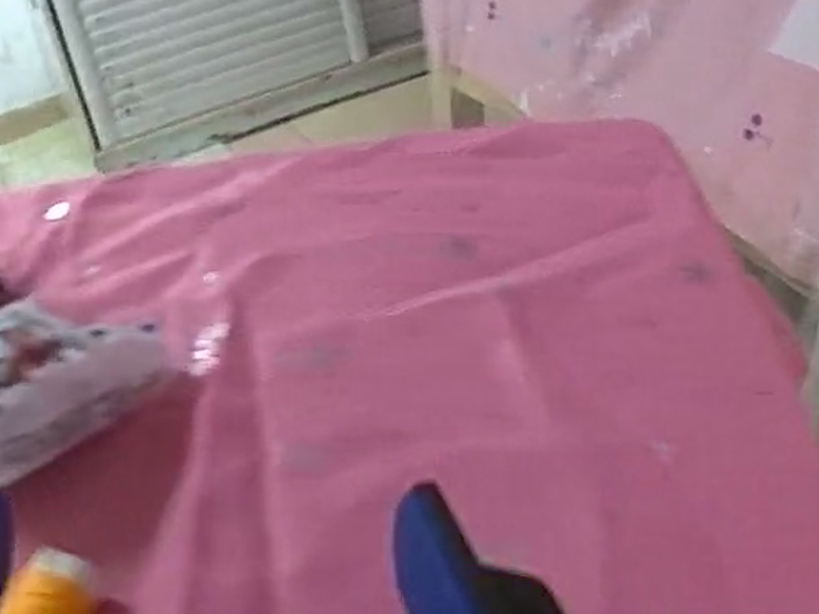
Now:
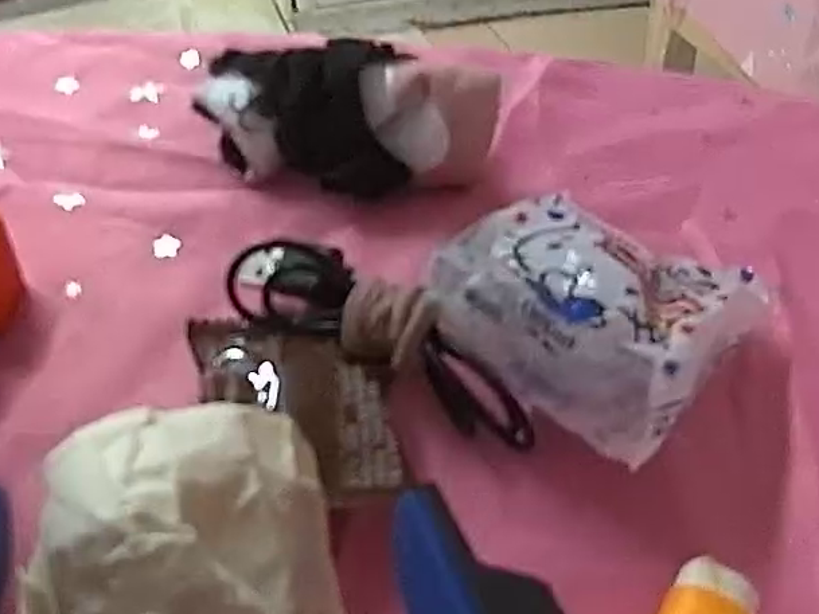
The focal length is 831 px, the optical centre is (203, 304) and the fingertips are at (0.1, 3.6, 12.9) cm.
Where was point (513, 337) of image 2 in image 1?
out of view
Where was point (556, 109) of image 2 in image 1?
[92, 221]
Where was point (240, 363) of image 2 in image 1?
out of view
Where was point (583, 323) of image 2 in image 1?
out of view
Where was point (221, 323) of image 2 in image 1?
out of view
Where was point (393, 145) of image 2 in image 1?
out of view
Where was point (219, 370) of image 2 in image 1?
out of view
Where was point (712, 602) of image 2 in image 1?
[39, 577]
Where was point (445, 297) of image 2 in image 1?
out of view
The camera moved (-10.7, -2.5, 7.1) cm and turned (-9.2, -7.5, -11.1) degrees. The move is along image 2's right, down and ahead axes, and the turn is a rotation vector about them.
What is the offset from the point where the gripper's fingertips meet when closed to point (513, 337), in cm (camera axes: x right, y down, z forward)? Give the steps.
Same point in image 1: out of view, so can't triangulate
Estimated depth ≈ 14.6 cm
Right of the camera ≈ 5.7 cm
Down from the camera ≈ 0.6 cm
From the fingertips = (right, down, depth) − fingertips = (5.7, 0.6, 14.6) − (0.1, 3.6, 12.9) = (5.6, -3.0, 1.7) cm
Between the fingers? no
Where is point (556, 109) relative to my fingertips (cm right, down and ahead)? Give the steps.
Same point in image 1: (92, 221)
Lens distortion: too large to triangulate
Estimated depth ≈ 25.3 cm
Right of the camera ≈ 11.7 cm
Down from the camera ≈ -6.5 cm
From the fingertips = (right, down, depth) − fingertips = (11.7, -6.5, 25.3) − (0.1, 3.6, 12.9) = (11.6, -10.1, 12.4) cm
Between the fingers? no
